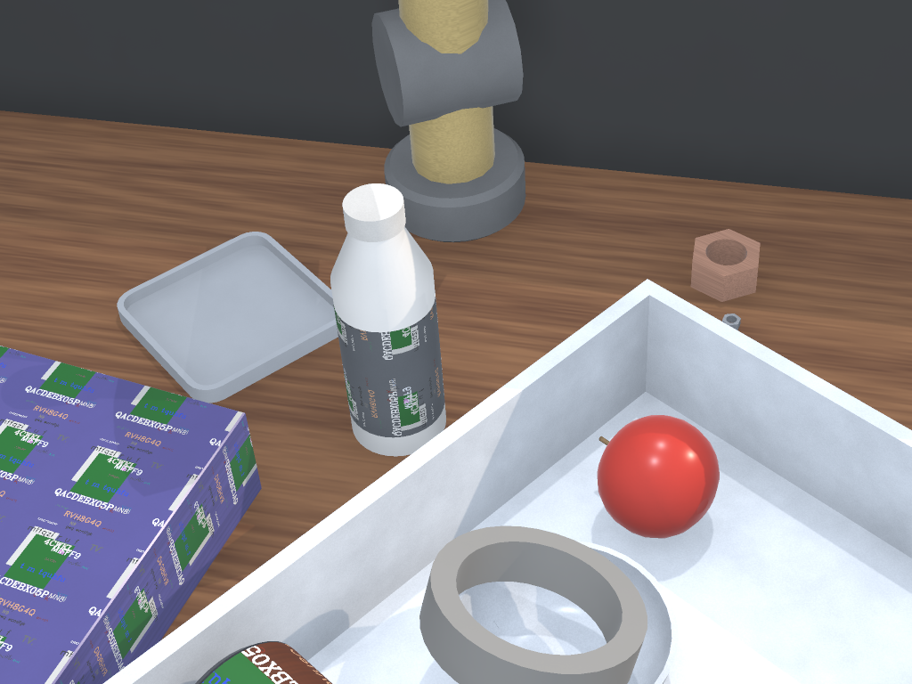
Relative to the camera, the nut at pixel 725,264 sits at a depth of 93.5 cm.
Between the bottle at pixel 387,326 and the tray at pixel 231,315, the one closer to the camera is the bottle.
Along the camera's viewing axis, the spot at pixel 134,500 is 74.3 cm out.
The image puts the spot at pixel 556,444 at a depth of 81.2 cm.
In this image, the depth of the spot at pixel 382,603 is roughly 76.0 cm.
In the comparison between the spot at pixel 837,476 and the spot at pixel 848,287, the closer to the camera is the spot at pixel 837,476.
